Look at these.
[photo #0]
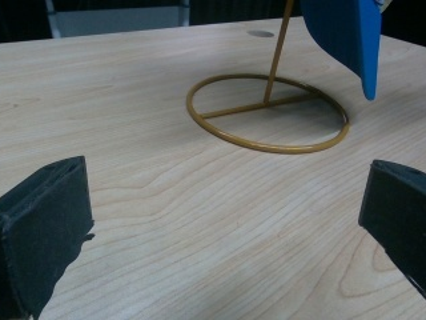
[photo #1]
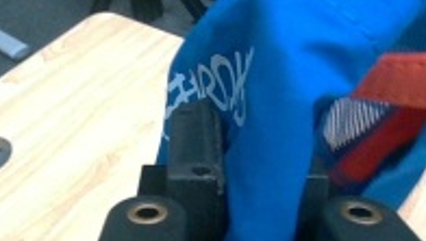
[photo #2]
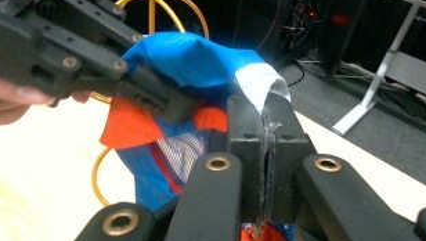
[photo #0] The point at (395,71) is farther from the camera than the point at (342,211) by 24cm.
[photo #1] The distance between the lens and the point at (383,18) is 9cm.
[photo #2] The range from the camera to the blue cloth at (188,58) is 13cm.
